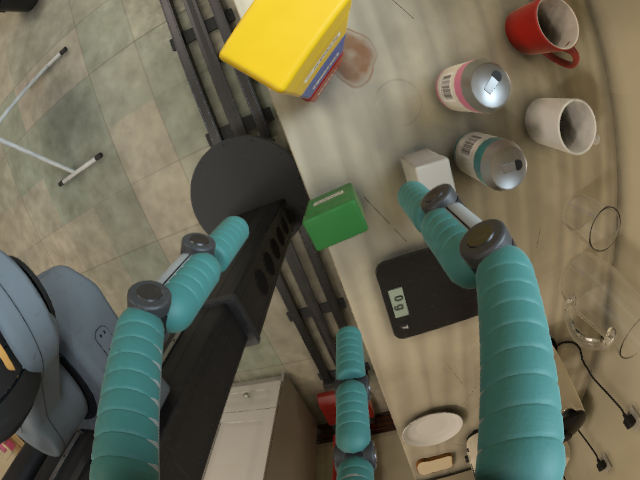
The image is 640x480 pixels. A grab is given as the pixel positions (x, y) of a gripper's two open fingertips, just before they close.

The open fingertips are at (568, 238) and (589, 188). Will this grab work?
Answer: No

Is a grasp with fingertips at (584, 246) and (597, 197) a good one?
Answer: Yes

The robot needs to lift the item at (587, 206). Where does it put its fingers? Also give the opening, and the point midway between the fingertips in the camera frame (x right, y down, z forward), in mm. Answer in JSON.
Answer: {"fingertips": [[583, 245], [605, 199]], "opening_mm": 90, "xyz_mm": [468, -29, 413]}

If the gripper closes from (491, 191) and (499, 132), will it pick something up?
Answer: Yes

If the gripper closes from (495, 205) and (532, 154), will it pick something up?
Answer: No

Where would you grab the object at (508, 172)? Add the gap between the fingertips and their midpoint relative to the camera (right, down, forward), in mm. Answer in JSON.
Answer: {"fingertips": [[483, 193], [505, 130]], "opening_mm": 87, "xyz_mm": [222, -99, 363]}

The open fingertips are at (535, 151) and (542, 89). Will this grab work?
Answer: No

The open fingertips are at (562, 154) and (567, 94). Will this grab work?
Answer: Yes

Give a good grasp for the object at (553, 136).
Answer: [[562, 154], [566, 94]]

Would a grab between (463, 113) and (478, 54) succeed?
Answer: Yes

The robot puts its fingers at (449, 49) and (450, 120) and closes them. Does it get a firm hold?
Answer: No

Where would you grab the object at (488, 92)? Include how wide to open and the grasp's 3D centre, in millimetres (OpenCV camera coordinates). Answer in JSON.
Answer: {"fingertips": [[471, 52], [482, 121]], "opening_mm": 86, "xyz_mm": [189, -184, 328]}

